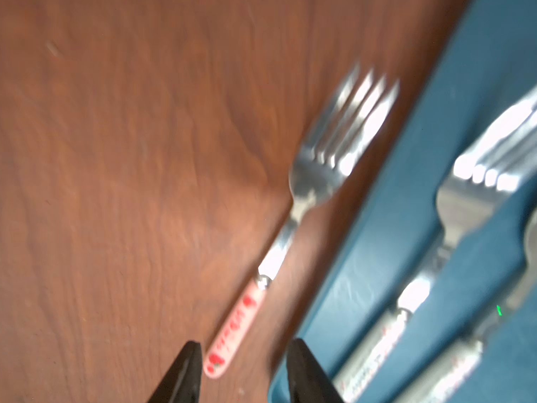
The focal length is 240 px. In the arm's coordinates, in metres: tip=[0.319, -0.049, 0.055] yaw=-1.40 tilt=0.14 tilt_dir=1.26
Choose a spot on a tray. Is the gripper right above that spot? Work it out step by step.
Tray: at (521, 35)
Where the gripper would land: (257, 274)
Gap right in the picture ≈ 0.086 m
Gap up in the picture ≈ 0.101 m
Picture right, in the arm's axes = (cos(yaw), sin(yaw)) = (cos(-1.40), sin(-1.40)) = (0.170, -0.985)
Picture up, in the arm's axes = (-sin(yaw), cos(yaw)) = (0.985, 0.170)
Move = gap right × picture right + gap up × picture up = 0.086 × (0.170, -0.985) + 0.101 × (0.985, 0.170) = (0.114, -0.068) m
Goal = tip + move = (0.319, -0.049) + (0.114, -0.068) = (0.433, -0.117) m
Distance to move = √(0.114² + (-0.068)²) = 0.133 m
Lined up (within 0.02 m)? 0.133 ≥ 0.02, so no
